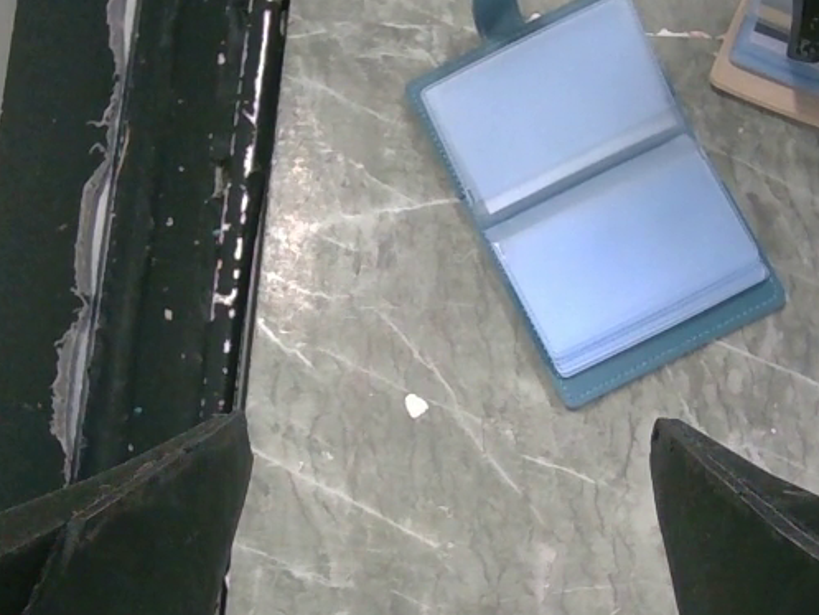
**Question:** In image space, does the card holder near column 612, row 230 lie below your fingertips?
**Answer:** no

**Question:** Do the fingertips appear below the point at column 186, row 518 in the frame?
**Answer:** no

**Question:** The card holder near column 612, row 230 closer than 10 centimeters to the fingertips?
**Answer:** no

